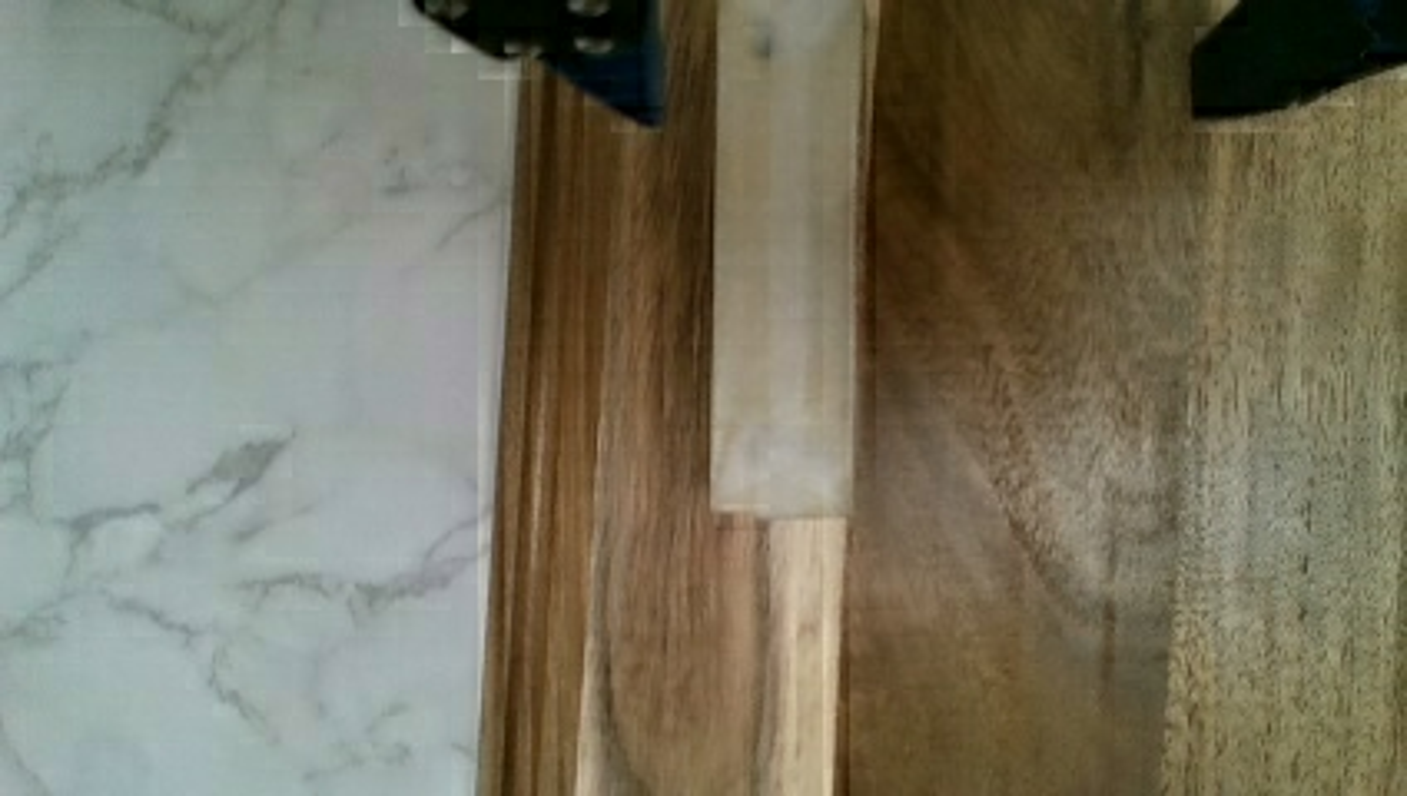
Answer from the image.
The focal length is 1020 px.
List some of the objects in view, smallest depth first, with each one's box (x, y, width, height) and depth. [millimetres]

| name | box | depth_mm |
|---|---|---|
| light wooden block | [710, 0, 156, 517] | 221 |
| brown wooden cutting board | [481, 0, 926, 796] | 233 |

